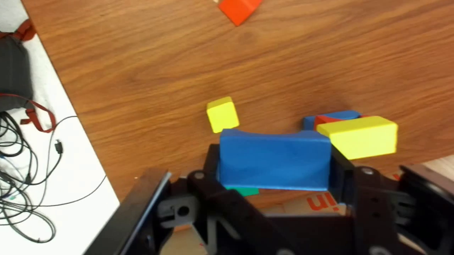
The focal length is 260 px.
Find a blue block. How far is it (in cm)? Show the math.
Location: (267, 161)
Endpoints: (219, 157), (329, 161)
Apparent span = √((329 − 219)² + (161 − 157)²) = 110 px
Real span ≈ 6.2 cm
Distance from the camera = focal length × real span / apparent span = 260 × 6.2 / 110 = 14.7 cm
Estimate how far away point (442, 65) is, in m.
0.31
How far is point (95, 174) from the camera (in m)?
1.17
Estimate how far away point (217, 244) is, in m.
0.10
